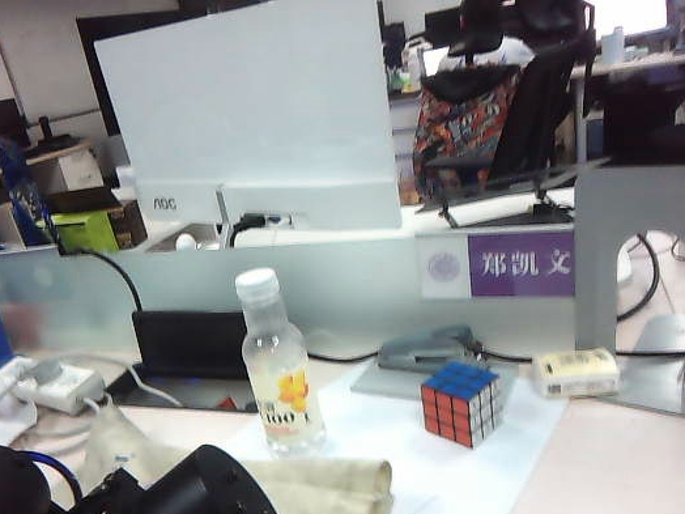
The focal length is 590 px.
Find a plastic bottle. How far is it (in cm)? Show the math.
Pixel: (276, 360)
Edges: (247, 370), (306, 355)
Size in the image = √((306 - 247)² + (370 - 355)²) = 61 px
True size ≈ 6.1 cm
Depth = focal length × true size / size in the image = 590 × 6.1 / 61 = 59.0 cm
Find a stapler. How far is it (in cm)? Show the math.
Pixel: (421, 352)
Edges: (377, 363), (473, 342)
Size in the image = √((473 - 377)² + (363 - 342)²) = 98 px
True size ≈ 12.4 cm
Depth = focal length × true size / size in the image = 590 × 12.4 / 98 = 74.7 cm
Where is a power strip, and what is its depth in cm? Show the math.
Pixel: (58, 386)
Edges: (45, 405), (55, 362)
Size in the image = √((55 - 45)² + (405 - 362)²) = 44 px
True size ≈ 6.2 cm
Depth = focal length × true size / size in the image = 590 × 6.2 / 44 = 83.1 cm
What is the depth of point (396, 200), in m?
0.844
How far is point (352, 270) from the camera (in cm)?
77.0
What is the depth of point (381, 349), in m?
0.766
